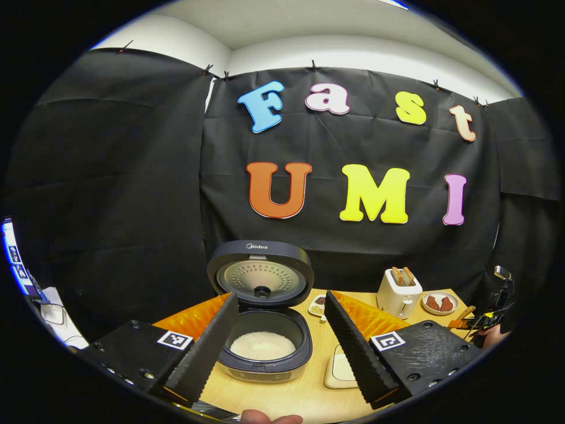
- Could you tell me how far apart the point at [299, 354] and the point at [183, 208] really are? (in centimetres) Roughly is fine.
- Approximately 82 cm.
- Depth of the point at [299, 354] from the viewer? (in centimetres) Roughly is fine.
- Approximately 26 cm.
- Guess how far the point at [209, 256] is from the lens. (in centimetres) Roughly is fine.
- Approximately 95 cm.
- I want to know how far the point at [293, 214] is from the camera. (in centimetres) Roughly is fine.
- Approximately 87 cm.
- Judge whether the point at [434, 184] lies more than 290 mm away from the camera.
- Yes.
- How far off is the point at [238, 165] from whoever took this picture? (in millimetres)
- Approximately 885 mm.
